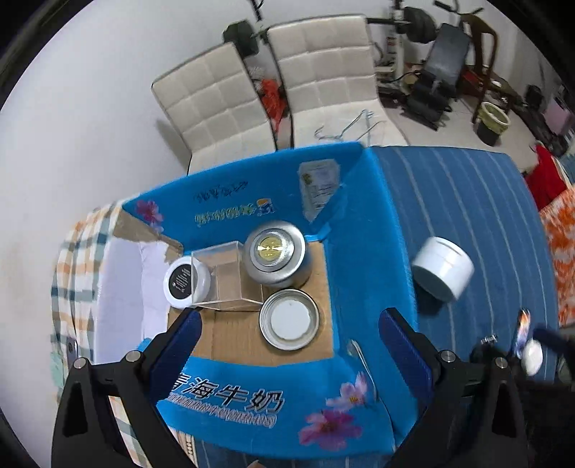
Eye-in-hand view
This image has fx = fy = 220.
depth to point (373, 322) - 6.3 in
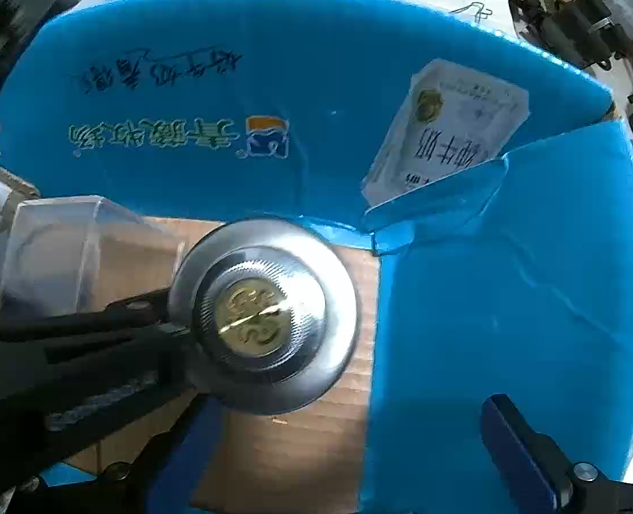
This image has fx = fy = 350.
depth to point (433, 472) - 4.7 in
